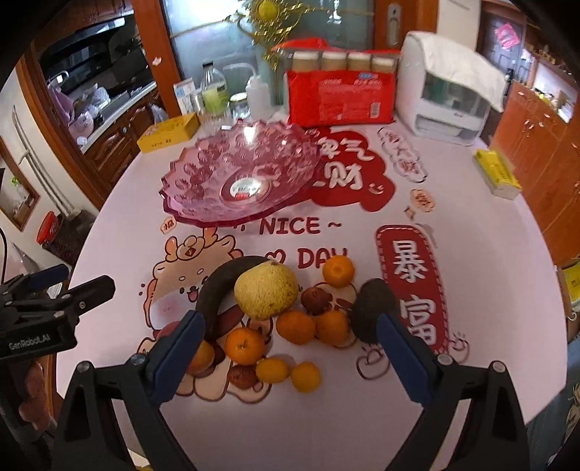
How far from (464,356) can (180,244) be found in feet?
1.55

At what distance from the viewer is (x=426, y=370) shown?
0.209ft

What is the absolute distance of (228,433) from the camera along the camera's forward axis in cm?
19.2

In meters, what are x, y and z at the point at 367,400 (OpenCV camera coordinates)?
(0.090, 0.179, 0.206)

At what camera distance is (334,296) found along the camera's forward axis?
27.7cm

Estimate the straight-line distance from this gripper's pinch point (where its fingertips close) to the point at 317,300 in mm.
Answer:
129

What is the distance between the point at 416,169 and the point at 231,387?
511 mm

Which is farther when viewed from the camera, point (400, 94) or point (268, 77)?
point (268, 77)

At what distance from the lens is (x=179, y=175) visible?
13.93 inches

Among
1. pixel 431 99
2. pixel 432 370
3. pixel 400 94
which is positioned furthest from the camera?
pixel 400 94

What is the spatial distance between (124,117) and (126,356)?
5.391ft

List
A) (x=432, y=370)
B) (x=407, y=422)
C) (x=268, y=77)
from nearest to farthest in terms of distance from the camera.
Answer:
(x=432, y=370)
(x=407, y=422)
(x=268, y=77)

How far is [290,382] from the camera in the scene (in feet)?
0.74

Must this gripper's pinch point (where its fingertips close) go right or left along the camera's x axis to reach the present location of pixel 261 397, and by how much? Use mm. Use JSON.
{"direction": "left", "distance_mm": 36}

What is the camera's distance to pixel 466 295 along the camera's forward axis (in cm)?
25.5

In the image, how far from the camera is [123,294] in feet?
0.97

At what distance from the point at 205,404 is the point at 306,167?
0.37m

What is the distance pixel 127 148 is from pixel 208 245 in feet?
4.95

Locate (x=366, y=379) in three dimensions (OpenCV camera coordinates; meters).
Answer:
(0.089, 0.154, 0.219)

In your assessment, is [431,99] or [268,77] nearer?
[431,99]

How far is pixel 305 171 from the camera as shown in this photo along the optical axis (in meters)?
0.33

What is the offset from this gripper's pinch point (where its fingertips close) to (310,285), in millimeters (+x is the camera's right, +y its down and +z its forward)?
(25, 11, 158)

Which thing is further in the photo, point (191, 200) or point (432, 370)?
point (191, 200)

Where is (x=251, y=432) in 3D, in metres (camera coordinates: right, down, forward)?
(-0.047, 0.218, 0.193)

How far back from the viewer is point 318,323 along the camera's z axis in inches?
9.31

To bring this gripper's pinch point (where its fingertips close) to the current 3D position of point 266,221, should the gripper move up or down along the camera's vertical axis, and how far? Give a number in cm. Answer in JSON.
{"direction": "up", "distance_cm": 8.0}

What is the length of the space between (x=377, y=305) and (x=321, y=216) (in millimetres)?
174
